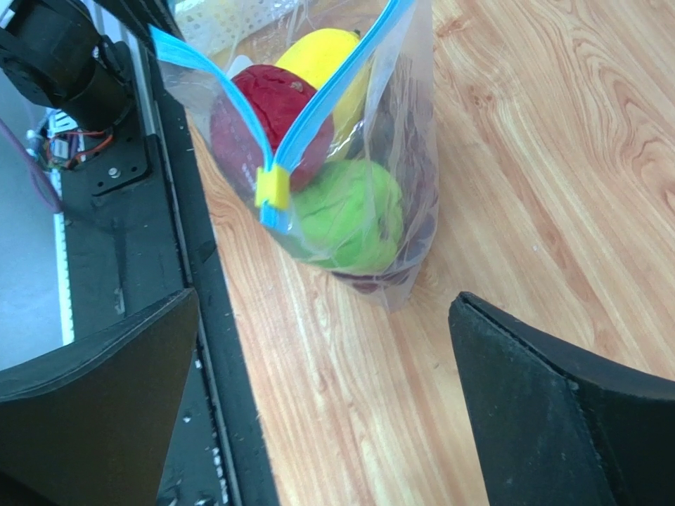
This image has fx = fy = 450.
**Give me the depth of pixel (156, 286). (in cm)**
41.8 centimetres

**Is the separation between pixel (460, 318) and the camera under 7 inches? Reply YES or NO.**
YES

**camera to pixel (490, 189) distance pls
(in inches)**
15.0 inches

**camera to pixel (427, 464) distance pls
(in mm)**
324 millimetres

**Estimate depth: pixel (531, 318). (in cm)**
34.2 centimetres

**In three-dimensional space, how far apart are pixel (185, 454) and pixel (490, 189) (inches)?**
13.0 inches

